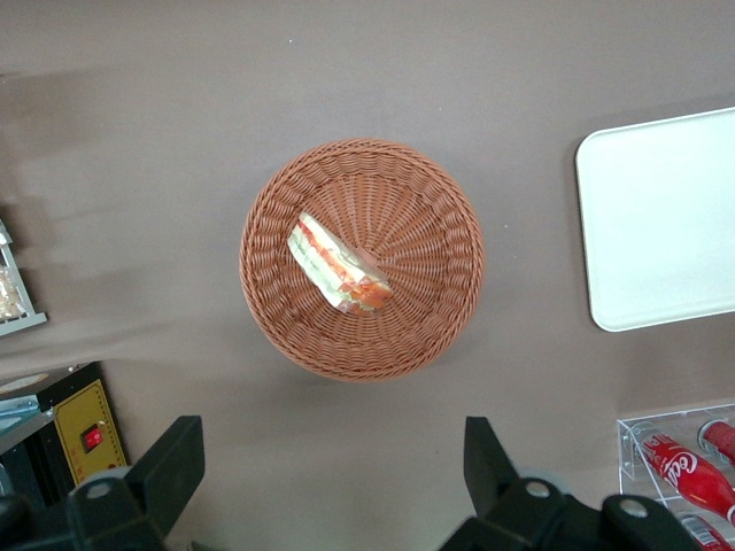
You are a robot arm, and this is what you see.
- jaws-to-sandwich translation (inches; count right and up and forward as positive): [-0.9, 0.7, 12.8]
- forward gap from the gripper tips along the gripper's pointing direction to the basket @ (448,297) (inches): 15.8
- the basket side relative to gripper (left/right): right
